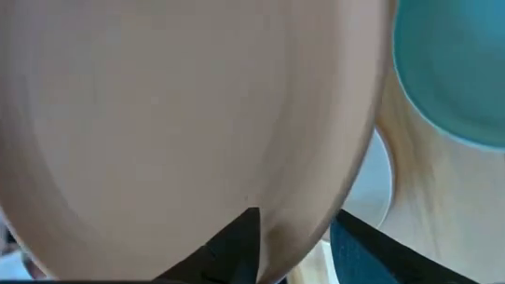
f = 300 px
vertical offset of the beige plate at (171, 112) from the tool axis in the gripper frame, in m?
Up by 0.032 m
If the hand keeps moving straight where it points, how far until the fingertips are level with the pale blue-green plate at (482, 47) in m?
0.159 m
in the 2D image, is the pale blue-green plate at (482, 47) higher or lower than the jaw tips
Higher
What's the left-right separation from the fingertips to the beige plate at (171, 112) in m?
Left by 0.058 m
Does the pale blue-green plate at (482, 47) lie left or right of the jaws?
Right
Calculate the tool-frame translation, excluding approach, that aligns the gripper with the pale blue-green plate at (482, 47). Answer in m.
Right by 0.155 m, up by 0.066 m
